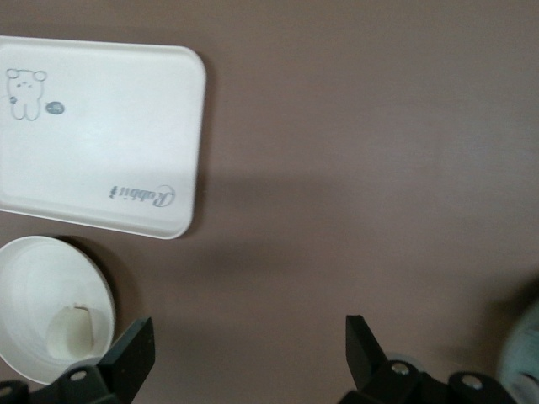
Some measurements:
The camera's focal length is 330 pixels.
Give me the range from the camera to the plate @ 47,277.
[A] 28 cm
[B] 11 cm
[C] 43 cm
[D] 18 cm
C
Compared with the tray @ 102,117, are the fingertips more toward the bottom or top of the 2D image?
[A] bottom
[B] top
A
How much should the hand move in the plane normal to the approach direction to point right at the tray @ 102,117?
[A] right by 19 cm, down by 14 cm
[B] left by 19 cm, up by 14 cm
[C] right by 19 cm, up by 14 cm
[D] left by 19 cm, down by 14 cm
B
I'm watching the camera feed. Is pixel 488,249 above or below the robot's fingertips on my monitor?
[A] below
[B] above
B
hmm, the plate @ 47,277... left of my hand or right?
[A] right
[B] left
B
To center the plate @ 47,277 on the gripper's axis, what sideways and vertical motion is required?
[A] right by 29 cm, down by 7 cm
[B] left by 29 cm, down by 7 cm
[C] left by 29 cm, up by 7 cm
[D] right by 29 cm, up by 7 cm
B
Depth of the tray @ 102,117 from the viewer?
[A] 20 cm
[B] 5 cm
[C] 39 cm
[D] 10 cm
C
